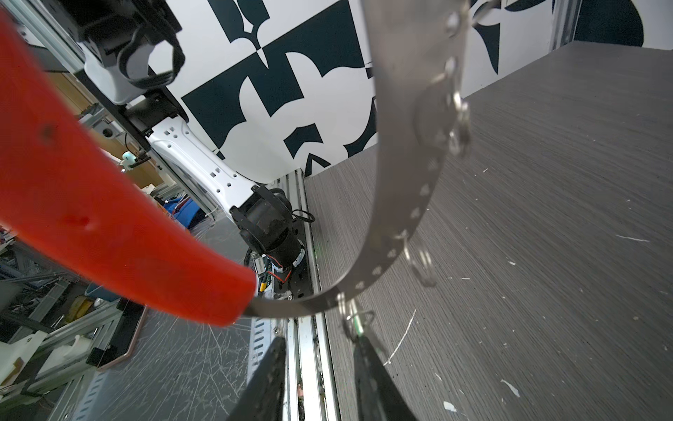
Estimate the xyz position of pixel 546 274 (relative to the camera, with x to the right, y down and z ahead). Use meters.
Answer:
(0.264, 0.067, 0.274)

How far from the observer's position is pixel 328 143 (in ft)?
2.23

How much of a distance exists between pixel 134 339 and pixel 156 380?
0.454 feet

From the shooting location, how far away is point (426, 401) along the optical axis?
0.805ft

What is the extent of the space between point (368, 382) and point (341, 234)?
38.6 cm

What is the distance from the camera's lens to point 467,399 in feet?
0.77

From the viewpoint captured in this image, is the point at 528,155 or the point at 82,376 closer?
the point at 528,155

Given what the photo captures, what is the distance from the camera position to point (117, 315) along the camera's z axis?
1.886ft

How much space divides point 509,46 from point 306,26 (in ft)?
1.69

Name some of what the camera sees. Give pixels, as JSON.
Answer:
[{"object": "green tag", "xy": [358, 323]}, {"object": "red sleeve", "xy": [91, 204]}]

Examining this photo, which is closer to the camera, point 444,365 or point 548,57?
point 444,365

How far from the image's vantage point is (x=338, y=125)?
0.65m

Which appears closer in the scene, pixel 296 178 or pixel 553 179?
pixel 553 179

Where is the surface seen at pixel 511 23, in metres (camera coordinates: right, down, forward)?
(0.460, -0.428, 0.569)

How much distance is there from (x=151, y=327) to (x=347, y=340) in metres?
0.44

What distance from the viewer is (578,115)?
0.40m

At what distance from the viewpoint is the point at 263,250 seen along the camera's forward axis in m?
0.38

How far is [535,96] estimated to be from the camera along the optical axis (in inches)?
18.92
